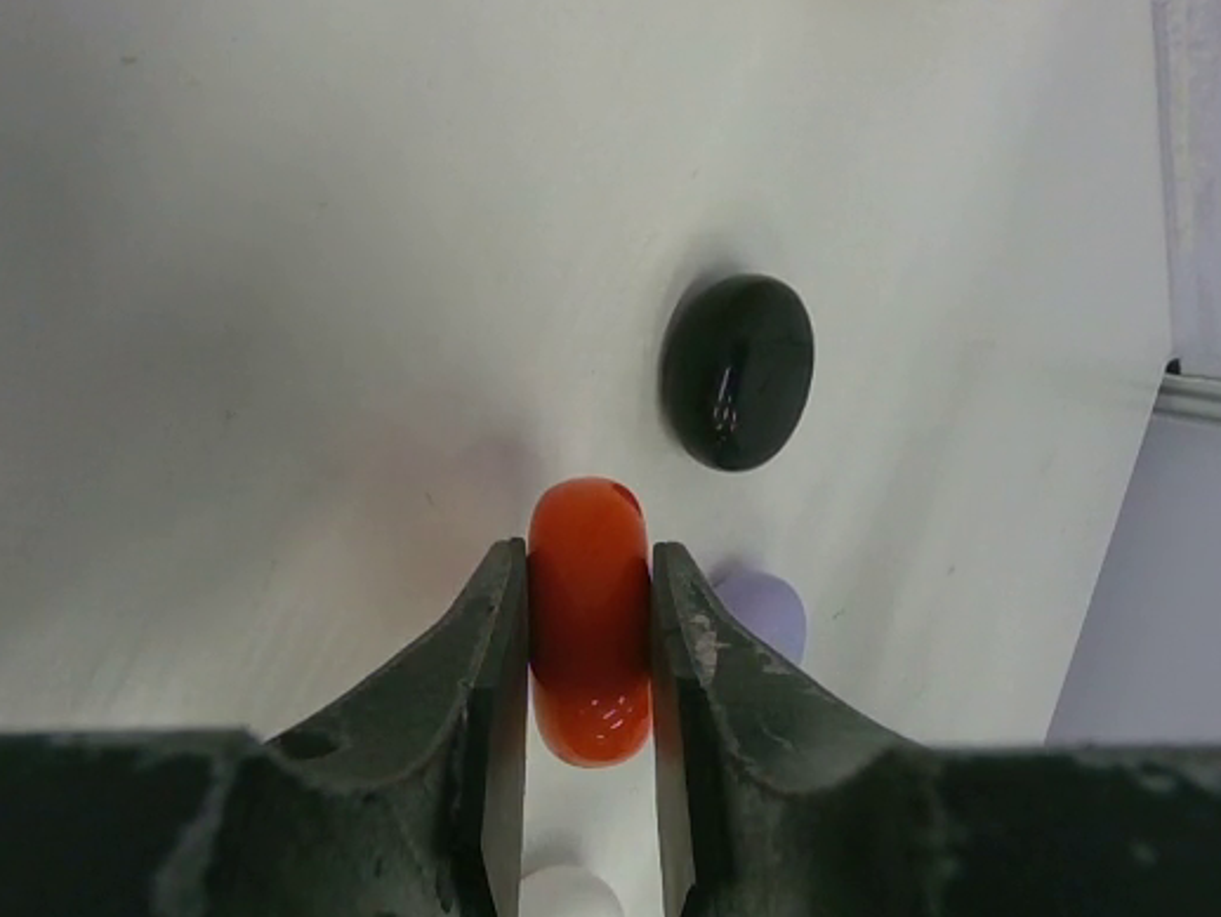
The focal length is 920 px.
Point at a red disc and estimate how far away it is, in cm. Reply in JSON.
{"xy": [588, 545], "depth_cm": 14.3}
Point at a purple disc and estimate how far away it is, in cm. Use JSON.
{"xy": [762, 599], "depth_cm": 25.3}
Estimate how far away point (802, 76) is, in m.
0.242
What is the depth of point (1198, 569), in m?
0.781
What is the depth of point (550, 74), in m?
0.173
